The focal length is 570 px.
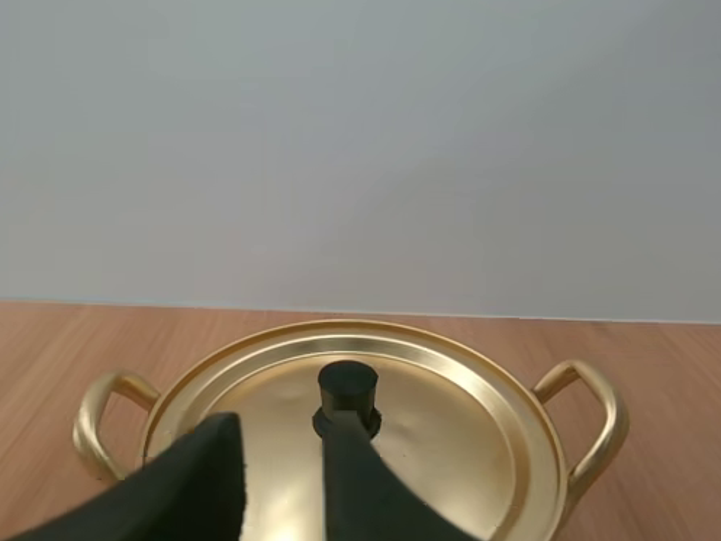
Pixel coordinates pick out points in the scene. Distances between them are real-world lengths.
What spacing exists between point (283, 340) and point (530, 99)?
229mm

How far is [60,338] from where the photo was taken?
0.403m

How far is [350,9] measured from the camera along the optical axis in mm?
347

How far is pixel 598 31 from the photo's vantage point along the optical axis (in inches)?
14.04

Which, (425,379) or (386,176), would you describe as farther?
(386,176)

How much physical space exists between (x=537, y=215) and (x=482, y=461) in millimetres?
239

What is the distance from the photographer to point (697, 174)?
1.315 feet

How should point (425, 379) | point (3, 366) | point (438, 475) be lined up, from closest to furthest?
point (438, 475), point (425, 379), point (3, 366)

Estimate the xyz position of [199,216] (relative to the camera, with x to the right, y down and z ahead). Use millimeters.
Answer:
(-118, -39, 411)

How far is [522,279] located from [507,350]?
0.197 ft

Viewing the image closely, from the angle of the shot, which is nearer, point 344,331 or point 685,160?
point 344,331

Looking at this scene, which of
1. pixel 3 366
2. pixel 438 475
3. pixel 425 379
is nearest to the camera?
pixel 438 475

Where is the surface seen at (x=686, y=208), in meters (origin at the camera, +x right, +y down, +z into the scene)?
(0.235, -0.045, 0.412)

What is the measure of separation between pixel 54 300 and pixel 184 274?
0.373 ft

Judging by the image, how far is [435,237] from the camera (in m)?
0.420

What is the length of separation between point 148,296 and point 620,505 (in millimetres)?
354

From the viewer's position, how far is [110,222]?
41.2cm

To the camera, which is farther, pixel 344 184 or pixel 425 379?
pixel 344 184

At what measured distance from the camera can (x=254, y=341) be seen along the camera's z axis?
10.95 inches

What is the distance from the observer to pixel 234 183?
399mm

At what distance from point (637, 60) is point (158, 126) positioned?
0.313m

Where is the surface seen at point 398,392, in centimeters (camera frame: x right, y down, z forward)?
(1.7, 5.5, 25.2)

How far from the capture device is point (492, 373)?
0.265 m
